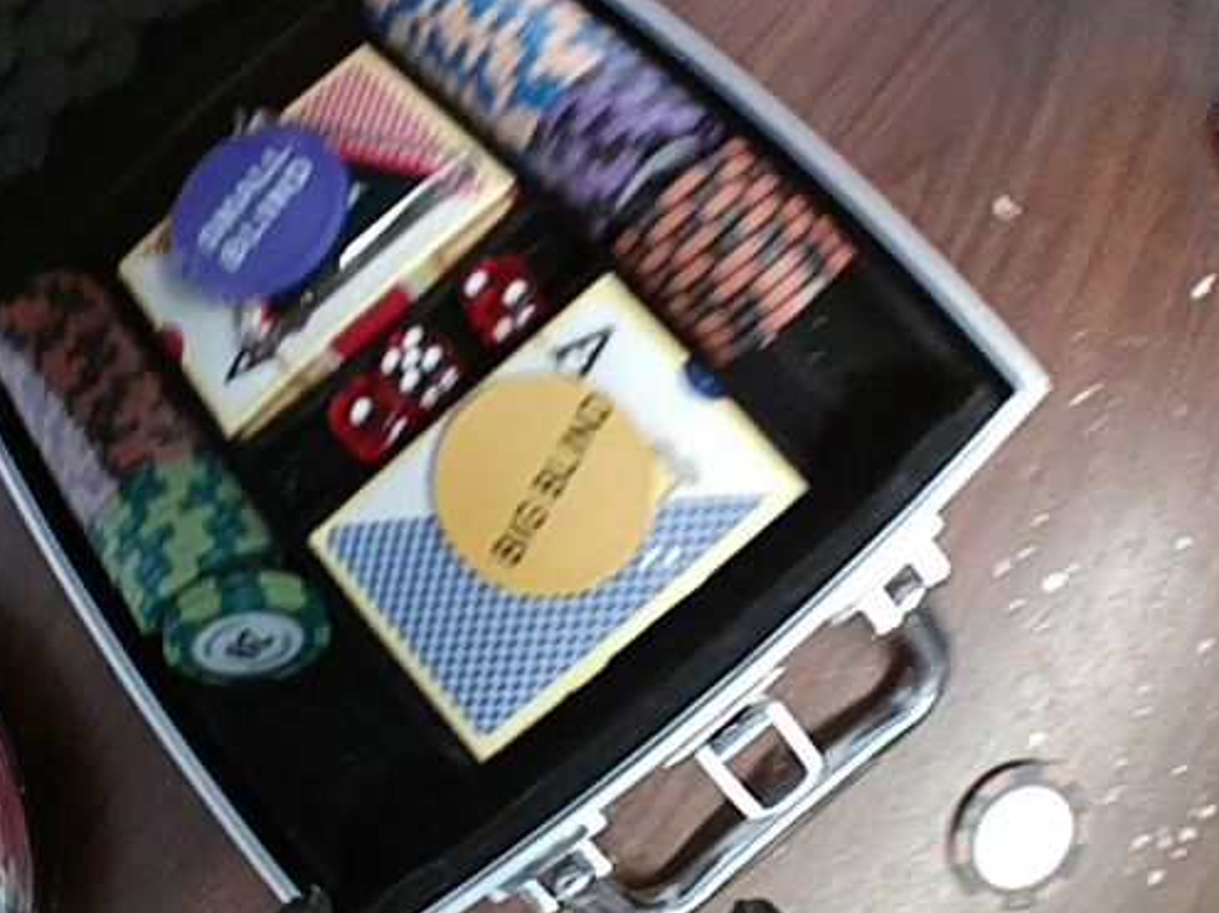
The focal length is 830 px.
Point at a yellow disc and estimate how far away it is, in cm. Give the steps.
Position in the image: (543, 483)
Edge pixels: (434, 486), (656, 486)
Apparent span = 656 - 434 = 222 px
Physical span ≈ 4.7 cm
Distance = focal length × physical span / apparent span = 830 × 4.7 / 222 = 17.6 cm
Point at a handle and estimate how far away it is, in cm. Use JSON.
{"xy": [631, 909], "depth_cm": 17.4}
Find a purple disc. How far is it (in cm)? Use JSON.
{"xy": [259, 207], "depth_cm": 18.0}
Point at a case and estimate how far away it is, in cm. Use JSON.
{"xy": [341, 786], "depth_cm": 19.4}
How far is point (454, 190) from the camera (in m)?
0.186
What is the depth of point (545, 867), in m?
0.163
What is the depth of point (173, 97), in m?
0.188
